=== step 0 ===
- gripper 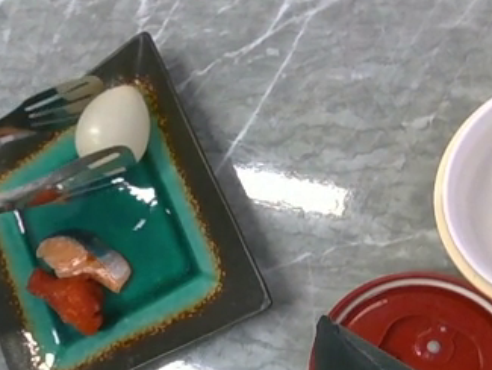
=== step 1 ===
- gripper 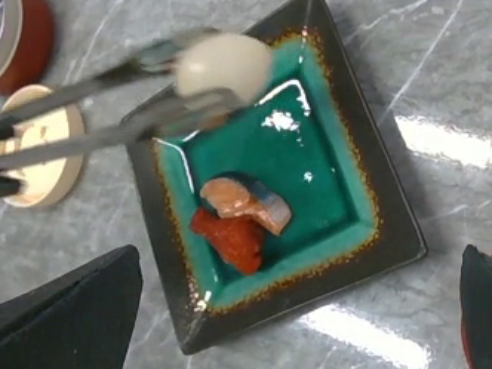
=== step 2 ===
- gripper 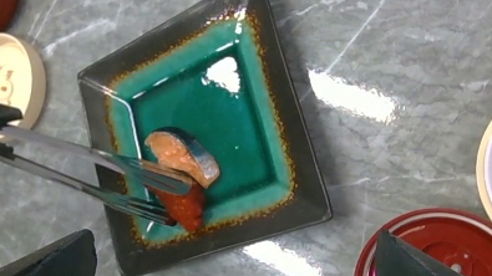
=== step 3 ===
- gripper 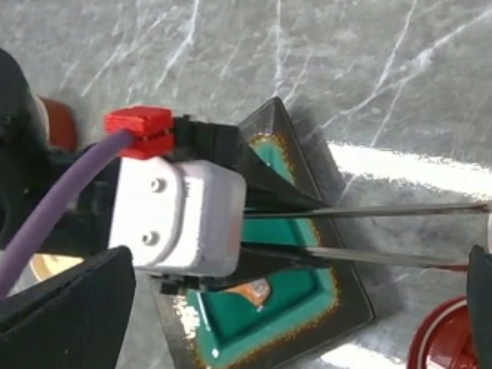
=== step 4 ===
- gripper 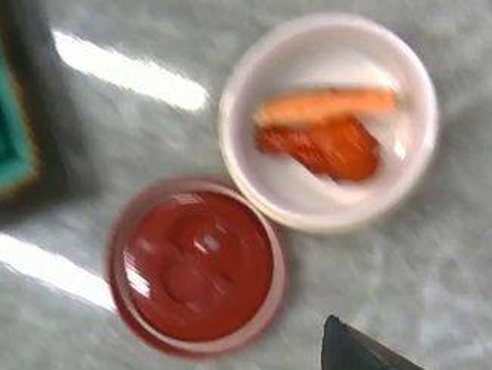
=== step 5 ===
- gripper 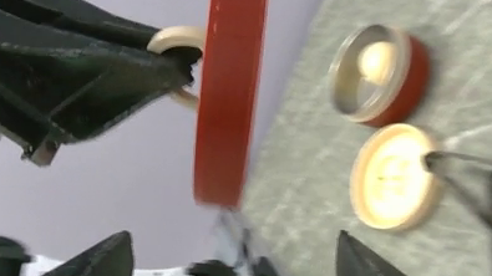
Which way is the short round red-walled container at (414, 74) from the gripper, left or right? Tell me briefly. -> Right, judging by the image.
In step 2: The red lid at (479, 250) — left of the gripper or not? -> no
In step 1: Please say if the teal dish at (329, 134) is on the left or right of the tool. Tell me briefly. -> Right for the teal dish at (329, 134).
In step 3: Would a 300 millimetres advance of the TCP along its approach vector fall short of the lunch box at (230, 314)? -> no
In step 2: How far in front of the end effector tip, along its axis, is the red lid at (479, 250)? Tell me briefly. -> Close to 96 millimetres.
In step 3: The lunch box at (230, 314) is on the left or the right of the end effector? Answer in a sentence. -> That's left.
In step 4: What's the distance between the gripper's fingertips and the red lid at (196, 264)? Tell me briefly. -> 244 millimetres.
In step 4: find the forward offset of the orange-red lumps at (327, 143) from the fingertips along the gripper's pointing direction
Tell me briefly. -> About 182 millimetres along the axis.
